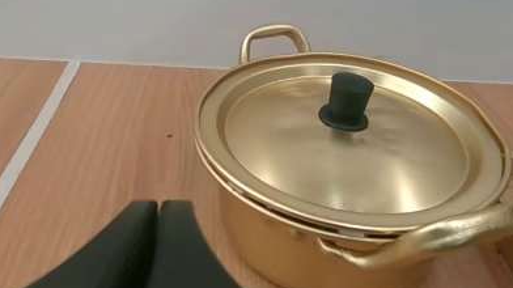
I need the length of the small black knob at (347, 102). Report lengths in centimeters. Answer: I'd guess 3.2 centimeters.
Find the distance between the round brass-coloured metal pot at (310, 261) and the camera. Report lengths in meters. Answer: Approximately 0.244 meters.
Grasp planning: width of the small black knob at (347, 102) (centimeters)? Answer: It's about 2.1 centimeters across.
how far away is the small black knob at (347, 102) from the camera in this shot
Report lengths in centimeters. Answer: Estimated at 26.8 centimeters.
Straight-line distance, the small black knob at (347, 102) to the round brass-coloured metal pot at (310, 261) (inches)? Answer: 3.3 inches
